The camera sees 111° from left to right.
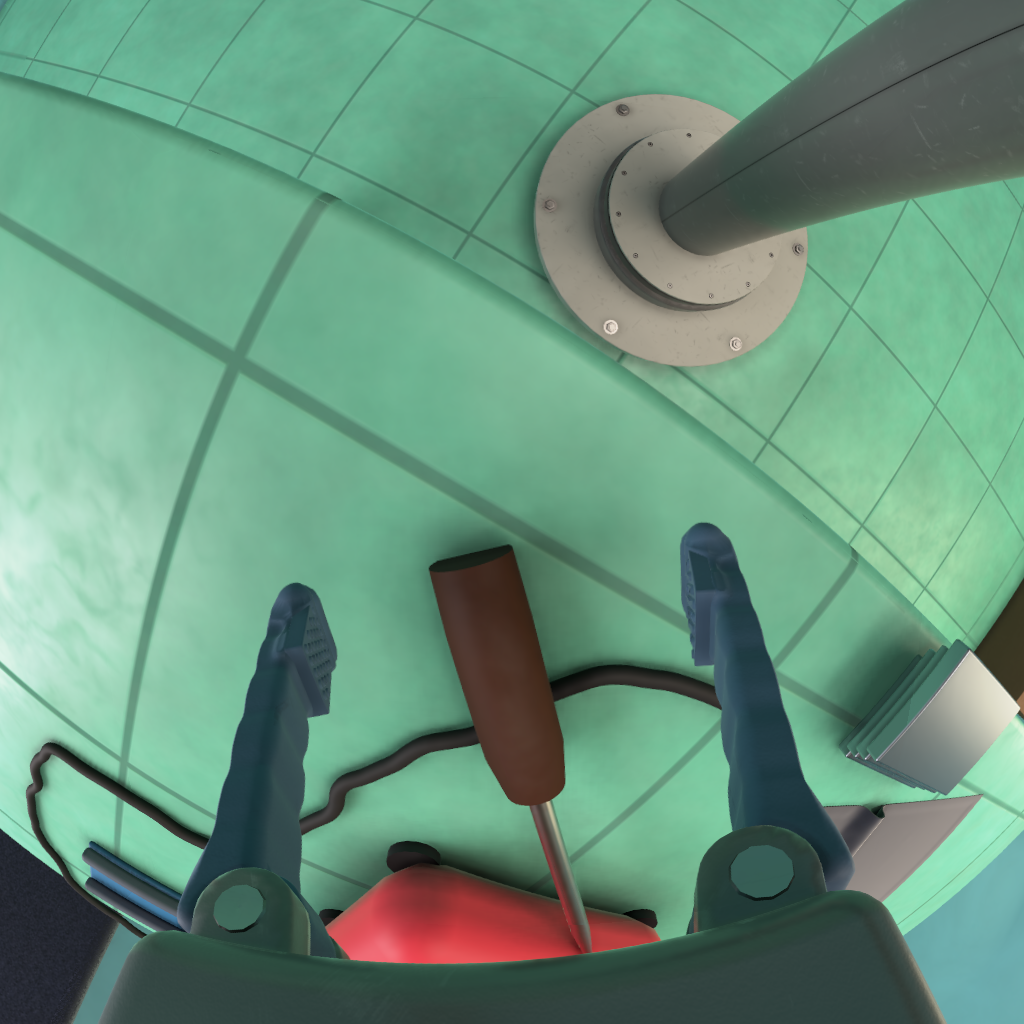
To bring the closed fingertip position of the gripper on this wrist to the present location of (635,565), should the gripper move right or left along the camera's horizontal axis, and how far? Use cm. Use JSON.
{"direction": "right", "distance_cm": 5.9}

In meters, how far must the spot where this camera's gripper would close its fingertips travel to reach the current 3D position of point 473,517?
0.054

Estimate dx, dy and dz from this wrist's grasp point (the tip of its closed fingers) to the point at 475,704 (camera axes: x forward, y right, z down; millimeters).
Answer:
(38, -12, 53)

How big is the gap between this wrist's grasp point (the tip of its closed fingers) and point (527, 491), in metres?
0.057

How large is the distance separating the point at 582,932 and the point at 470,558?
0.804ft

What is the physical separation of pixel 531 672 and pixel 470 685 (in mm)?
26

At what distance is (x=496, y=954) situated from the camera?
0.765 ft

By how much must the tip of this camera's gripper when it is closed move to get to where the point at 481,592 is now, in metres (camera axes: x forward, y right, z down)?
(0.026, -0.008, 0.002)

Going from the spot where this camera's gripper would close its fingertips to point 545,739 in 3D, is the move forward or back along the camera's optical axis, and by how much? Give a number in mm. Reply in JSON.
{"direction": "forward", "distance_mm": 40}

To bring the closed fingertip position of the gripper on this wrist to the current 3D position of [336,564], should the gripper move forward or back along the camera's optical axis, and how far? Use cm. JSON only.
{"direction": "forward", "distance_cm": 5.2}

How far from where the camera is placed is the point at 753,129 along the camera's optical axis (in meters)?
0.397

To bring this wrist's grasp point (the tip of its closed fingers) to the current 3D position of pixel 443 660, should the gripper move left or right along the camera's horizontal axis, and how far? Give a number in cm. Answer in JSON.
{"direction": "left", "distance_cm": 2.9}

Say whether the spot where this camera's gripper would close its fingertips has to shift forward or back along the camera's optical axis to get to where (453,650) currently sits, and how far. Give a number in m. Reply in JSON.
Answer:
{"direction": "forward", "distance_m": 0.037}

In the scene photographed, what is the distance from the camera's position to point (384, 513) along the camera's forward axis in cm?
21.9

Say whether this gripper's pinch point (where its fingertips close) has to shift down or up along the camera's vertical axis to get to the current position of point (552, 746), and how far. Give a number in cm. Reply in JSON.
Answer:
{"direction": "down", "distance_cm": 7.5}

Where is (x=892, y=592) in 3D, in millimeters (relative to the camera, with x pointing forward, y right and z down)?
(242, 215, 45)

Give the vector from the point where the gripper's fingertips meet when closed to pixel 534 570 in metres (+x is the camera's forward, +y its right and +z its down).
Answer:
(0.054, 0.014, -0.003)

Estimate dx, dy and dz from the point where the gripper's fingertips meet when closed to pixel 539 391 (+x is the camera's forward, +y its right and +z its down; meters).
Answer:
(0.029, 0.015, -0.076)

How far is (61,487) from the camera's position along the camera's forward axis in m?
0.210

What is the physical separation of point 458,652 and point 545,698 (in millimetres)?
43
